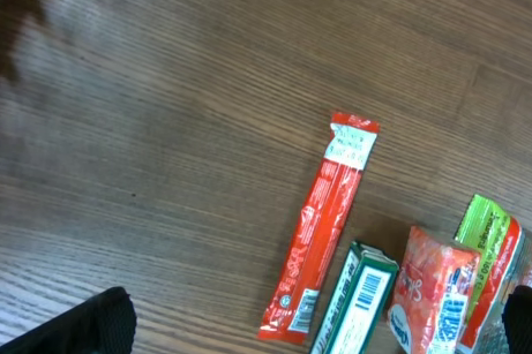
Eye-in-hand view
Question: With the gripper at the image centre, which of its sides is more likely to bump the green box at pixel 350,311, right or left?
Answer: right

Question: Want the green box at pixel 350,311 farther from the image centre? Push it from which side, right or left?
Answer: left

